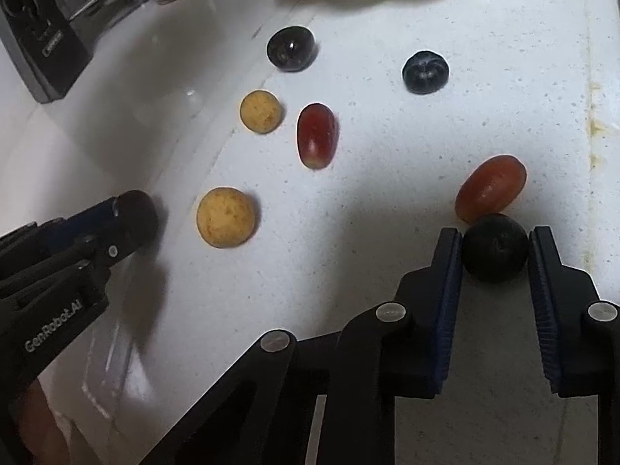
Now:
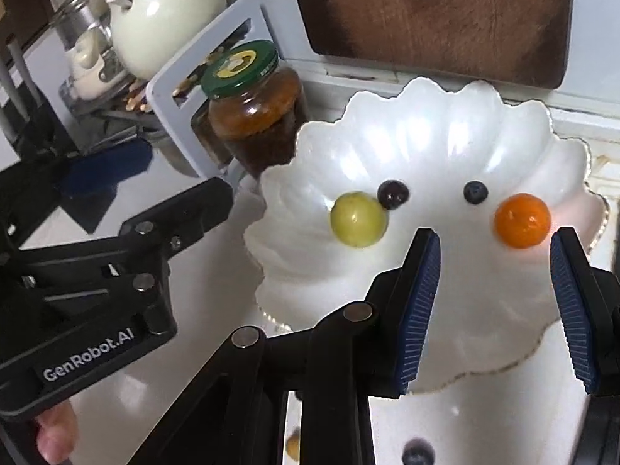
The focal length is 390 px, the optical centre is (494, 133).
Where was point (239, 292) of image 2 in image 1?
[218, 32]
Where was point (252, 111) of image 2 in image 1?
out of view
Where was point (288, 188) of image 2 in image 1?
out of view
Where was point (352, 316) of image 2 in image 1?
on the gripper
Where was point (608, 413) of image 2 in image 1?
out of view
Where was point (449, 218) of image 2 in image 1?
out of view
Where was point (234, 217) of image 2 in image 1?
out of view
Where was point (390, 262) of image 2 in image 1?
out of view
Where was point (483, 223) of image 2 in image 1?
out of view
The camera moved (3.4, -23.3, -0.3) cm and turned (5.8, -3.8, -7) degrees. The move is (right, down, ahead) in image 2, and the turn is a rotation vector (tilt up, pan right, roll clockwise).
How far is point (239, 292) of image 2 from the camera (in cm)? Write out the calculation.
Same point in image 1: (218, 32)
Lens distortion: too large to triangulate
Depth by eye ≈ 28.4 cm
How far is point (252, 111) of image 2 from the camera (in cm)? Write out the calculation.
Same point in image 1: out of view, so can't triangulate
Depth by eye ≈ 29.2 cm
